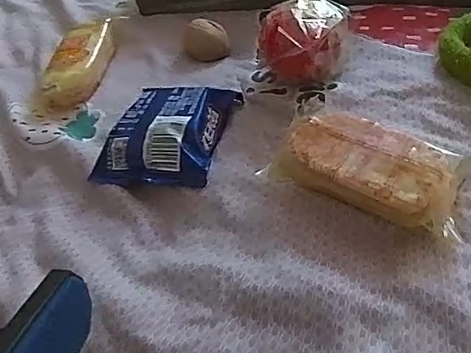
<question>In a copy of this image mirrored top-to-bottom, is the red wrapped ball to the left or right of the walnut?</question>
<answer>right</answer>
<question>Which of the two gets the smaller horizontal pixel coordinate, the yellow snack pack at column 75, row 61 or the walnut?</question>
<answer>the yellow snack pack</answer>
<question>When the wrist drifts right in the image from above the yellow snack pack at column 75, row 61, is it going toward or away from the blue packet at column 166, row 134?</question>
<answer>toward</answer>
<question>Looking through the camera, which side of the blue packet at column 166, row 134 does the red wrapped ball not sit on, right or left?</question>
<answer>left</answer>
